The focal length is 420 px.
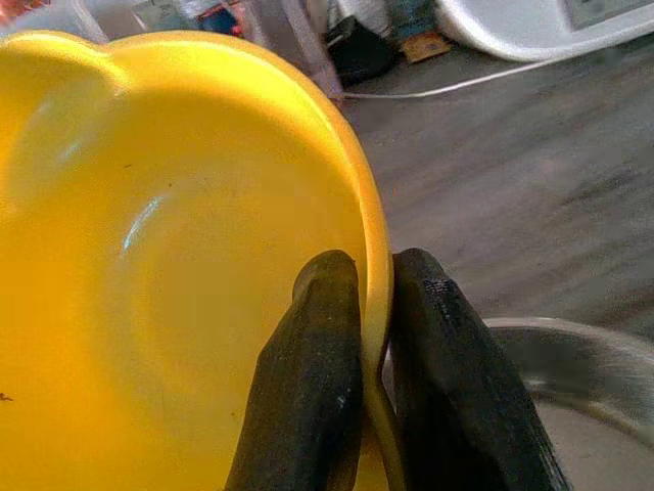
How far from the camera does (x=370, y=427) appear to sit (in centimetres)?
6.7

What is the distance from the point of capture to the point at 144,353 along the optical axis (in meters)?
0.137

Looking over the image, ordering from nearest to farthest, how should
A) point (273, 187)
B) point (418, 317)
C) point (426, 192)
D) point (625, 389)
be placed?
1. point (418, 317)
2. point (273, 187)
3. point (625, 389)
4. point (426, 192)

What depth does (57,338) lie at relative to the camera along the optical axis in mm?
136

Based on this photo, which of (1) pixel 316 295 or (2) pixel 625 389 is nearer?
(1) pixel 316 295

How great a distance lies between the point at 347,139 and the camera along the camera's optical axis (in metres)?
0.080

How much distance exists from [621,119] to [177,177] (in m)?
0.296

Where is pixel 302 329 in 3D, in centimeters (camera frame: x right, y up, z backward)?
(-0.4, -1.4, -6.5)

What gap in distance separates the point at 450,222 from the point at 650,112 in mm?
154

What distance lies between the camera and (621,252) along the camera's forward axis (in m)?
0.207

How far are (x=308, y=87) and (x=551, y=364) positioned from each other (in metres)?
0.143

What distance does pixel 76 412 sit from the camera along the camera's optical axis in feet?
0.428

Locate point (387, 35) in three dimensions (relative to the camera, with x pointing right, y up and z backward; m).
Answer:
(0.073, 0.251, -0.501)

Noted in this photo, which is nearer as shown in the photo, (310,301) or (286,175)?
(310,301)

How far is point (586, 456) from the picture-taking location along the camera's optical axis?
148mm

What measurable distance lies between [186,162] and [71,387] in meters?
0.081

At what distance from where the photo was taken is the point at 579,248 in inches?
8.57

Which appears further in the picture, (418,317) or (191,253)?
(191,253)

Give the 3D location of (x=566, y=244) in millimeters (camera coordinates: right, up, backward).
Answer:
(129, -2, -223)

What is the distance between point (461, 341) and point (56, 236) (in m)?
0.133

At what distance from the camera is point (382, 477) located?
67mm

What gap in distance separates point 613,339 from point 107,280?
179mm

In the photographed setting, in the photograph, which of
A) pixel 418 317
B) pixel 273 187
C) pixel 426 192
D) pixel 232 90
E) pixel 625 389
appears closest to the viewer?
pixel 418 317
